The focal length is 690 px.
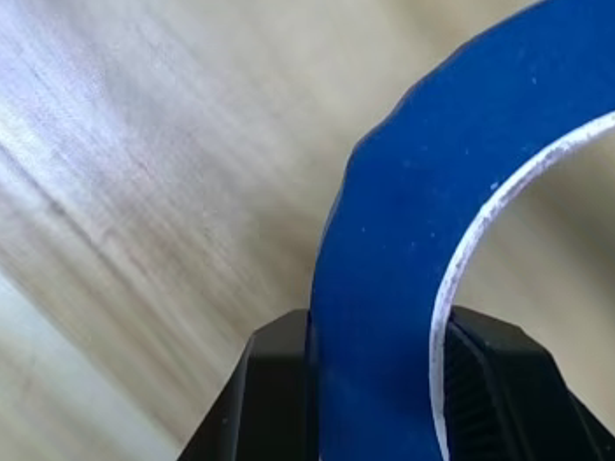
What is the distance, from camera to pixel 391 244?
0.096 metres

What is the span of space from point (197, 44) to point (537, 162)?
0.080m

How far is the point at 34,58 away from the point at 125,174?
28 mm

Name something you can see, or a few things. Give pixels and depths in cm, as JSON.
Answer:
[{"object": "tape", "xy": [598, 39], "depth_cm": 9.8}]

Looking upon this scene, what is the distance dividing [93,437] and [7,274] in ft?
0.124

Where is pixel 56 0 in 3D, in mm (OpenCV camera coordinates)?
(-49, -45, 138)

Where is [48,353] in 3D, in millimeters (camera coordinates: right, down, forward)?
(-52, 25, 139)

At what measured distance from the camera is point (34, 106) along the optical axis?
138 millimetres

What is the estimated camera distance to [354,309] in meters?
0.096

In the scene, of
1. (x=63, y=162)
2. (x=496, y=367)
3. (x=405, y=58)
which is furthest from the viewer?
(x=405, y=58)

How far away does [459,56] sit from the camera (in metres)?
0.099

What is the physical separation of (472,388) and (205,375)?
7.8 cm

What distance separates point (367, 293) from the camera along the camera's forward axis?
0.096 m

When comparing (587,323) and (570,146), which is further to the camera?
(587,323)

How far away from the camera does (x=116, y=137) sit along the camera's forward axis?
0.467 ft

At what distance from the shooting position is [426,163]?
9.7 cm

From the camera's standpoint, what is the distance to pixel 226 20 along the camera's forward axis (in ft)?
0.490

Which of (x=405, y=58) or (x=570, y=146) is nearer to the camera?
(x=570, y=146)
